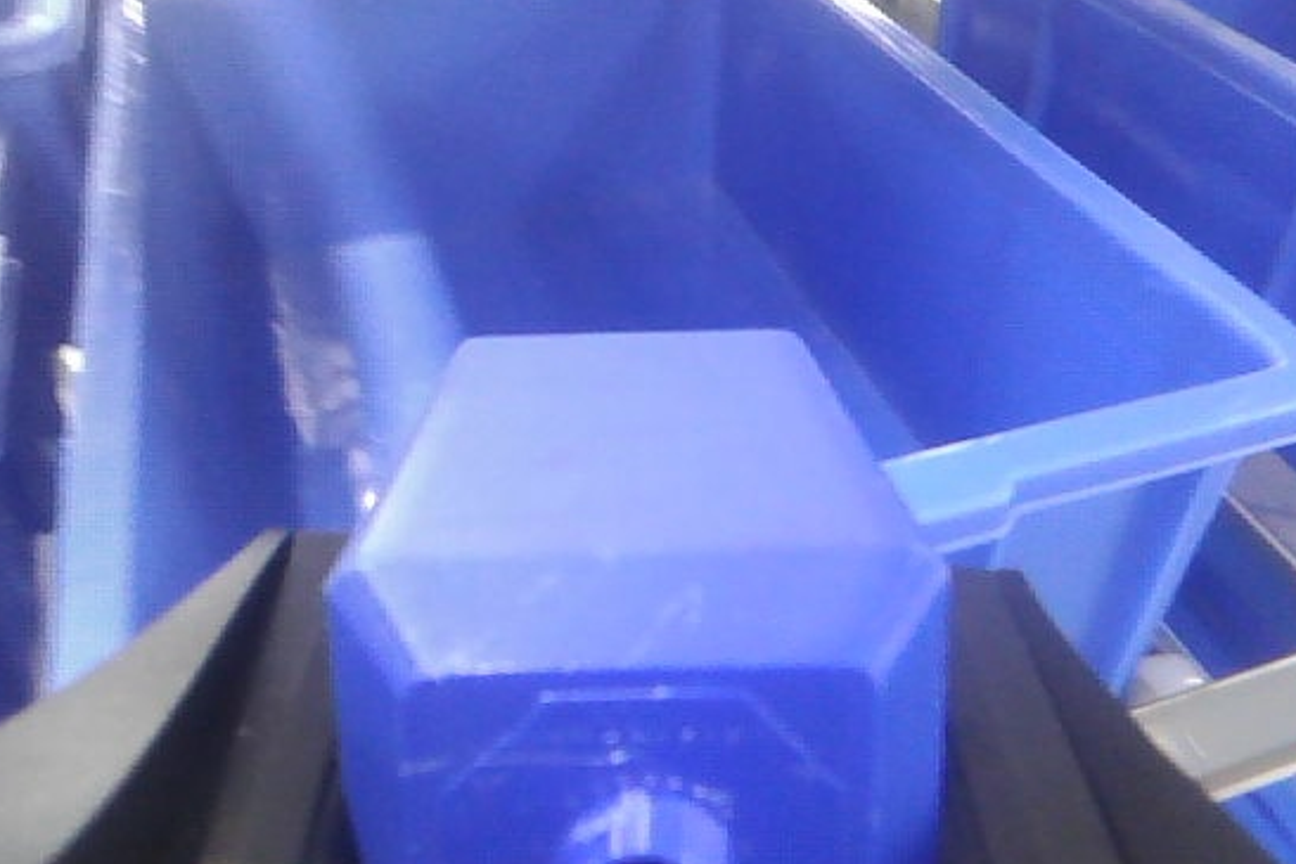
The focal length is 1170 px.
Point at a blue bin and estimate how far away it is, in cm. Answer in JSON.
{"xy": [389, 150], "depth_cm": 68.9}
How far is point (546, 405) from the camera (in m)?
0.102
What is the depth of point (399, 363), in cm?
62.8
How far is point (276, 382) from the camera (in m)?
0.615
